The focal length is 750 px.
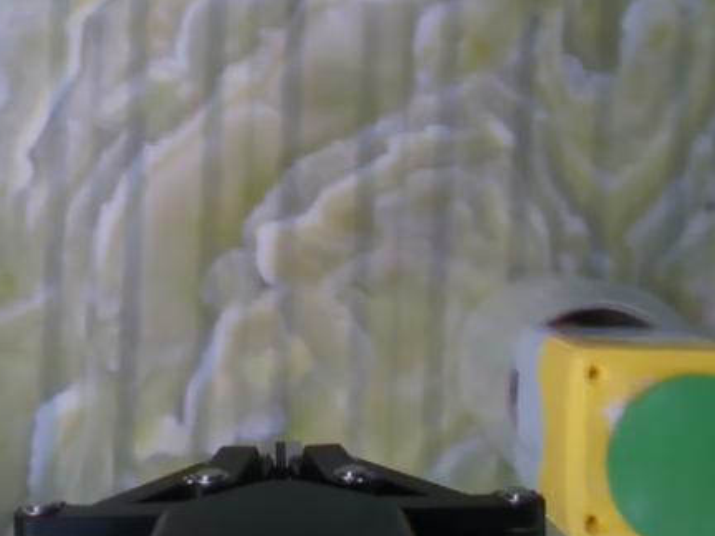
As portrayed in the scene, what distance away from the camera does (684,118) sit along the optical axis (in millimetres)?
401

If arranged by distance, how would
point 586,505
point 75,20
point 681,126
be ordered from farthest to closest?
point 681,126 > point 75,20 > point 586,505

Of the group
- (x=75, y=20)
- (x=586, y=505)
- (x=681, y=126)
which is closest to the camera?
(x=586, y=505)

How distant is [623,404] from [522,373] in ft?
0.194

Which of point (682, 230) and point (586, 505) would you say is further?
point (682, 230)

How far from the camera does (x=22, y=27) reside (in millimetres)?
371

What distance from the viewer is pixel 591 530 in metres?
0.280

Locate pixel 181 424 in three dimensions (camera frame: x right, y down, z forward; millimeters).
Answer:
(-93, 83, 391)

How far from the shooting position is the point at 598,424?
27.2 centimetres

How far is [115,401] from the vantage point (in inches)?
15.24

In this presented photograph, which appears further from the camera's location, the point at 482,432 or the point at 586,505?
the point at 482,432

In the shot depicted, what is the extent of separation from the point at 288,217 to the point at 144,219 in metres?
0.075

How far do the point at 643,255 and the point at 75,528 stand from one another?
353mm

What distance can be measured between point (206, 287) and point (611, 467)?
21.5 centimetres

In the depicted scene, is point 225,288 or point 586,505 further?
point 225,288

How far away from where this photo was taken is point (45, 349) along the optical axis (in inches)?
15.06

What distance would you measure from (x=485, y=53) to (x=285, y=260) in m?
0.149

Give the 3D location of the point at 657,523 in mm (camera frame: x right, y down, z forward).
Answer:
(99, 84, 259)

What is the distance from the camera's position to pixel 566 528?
28.3 cm

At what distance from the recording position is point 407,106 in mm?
389

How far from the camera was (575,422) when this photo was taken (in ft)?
0.901

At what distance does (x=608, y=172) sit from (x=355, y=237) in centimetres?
13.5

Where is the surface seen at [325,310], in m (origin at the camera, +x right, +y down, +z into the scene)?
(-0.017, 0.022, 0.393)
